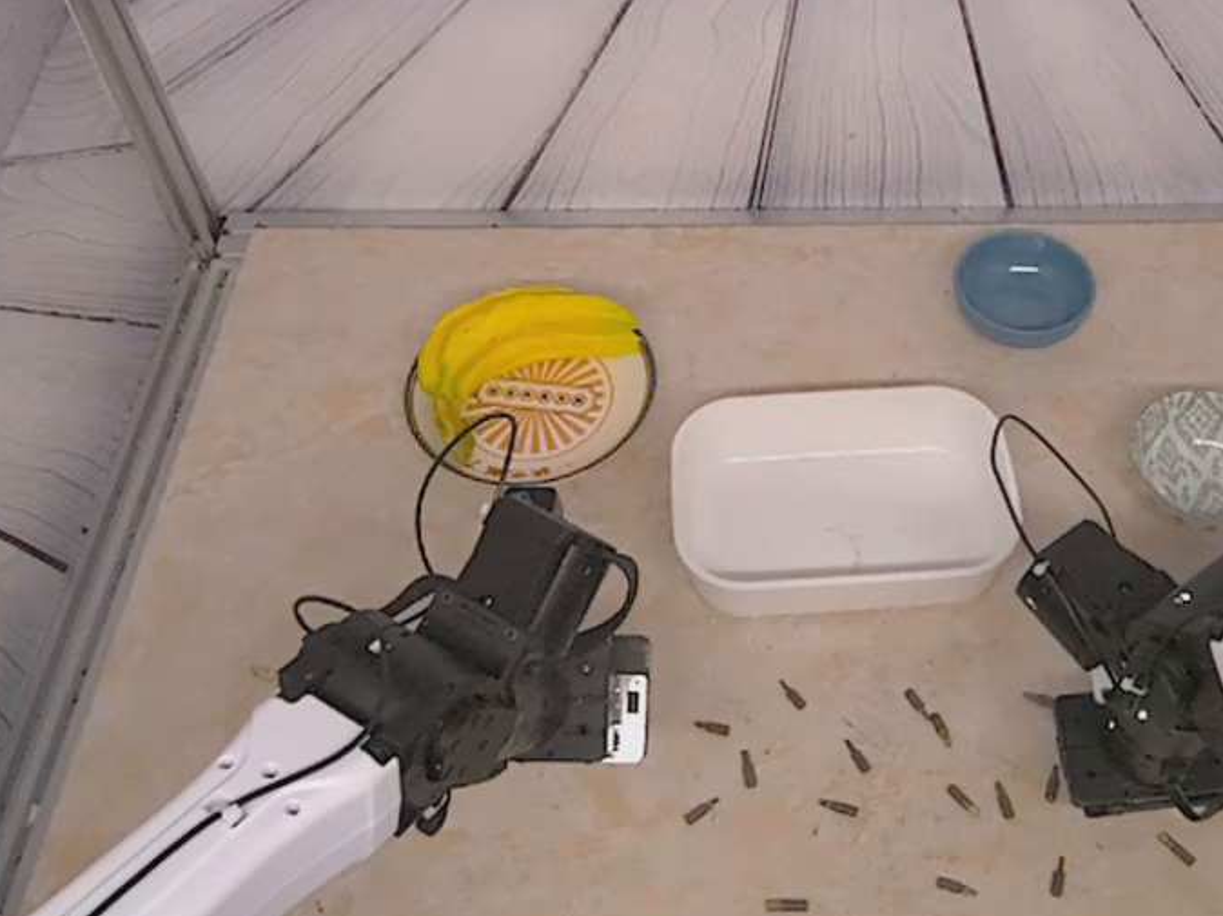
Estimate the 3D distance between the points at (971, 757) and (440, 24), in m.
0.70
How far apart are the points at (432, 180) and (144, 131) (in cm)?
24.1
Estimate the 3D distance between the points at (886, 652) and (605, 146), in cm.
51.5
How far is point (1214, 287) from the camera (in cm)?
118.7
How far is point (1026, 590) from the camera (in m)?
0.78
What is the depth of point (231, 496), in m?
1.05
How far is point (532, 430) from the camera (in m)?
1.08
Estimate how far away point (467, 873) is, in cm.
86.6
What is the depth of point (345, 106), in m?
1.18
